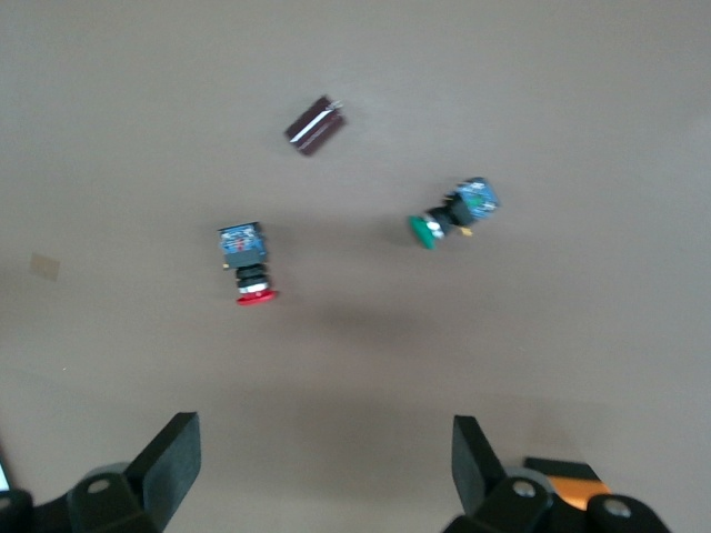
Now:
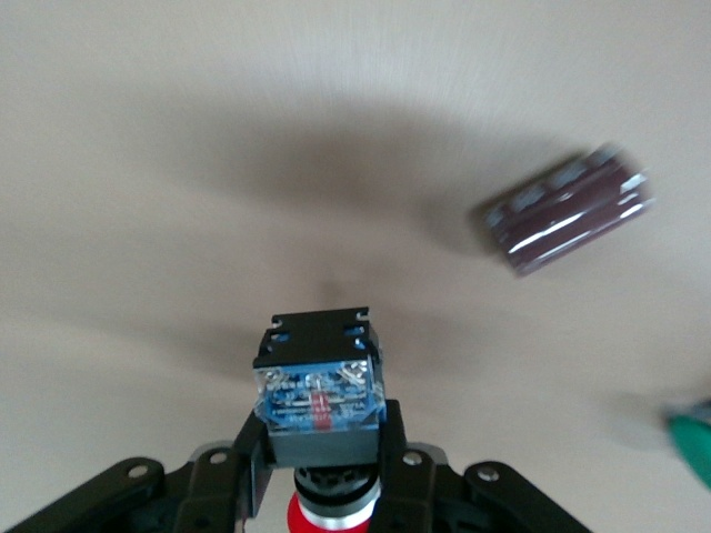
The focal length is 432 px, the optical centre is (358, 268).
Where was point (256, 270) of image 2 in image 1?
[196, 180]
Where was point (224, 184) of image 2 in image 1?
[177, 142]
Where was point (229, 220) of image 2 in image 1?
[181, 158]
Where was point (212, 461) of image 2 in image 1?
on the gripper
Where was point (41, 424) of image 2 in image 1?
[106, 284]
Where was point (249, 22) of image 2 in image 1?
[177, 75]
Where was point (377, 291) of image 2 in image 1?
[251, 180]
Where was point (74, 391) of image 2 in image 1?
[121, 261]
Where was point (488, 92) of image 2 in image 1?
[274, 84]
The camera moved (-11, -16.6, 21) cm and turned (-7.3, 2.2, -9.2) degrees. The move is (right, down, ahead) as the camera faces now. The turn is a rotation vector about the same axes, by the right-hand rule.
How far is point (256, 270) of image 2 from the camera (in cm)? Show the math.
Match in image 1: (196, 180)
Lens distortion: small
Corrected for the turn = (196, 180) rotated by (7.3, -2.2, 9.2) degrees = (192, 91)
Disparity in y = 91 - 270 = -179 px
Pixels from centre = 91 - 268 = -177 px
Depth = (focal length * move down - pixels from centre * move ahead) / disparity = (432 * (-16.6) - (-177) * 21) / (-179) = (-7171.2 - (-3717)) / (-179) = -3454.2 / (-179) = 19.3 cm
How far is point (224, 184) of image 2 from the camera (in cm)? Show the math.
Match in image 1: (177, 142)
Lens distortion: small
Corrected for the turn = (177, 142) rotated by (7.3, -2.2, 9.2) degrees = (176, 46)
Disparity in y = 46 - 184 = -138 px
Pixels from centre = 46 - 268 = -222 px
Depth = (focal length * move down - pixels from centre * move ahead) / disparity = (432 * (-16.6) - (-222) * 21) / (-138) = (-7171.2 - (-4662)) / (-138) = -2509.2 / (-138) = 18.2 cm
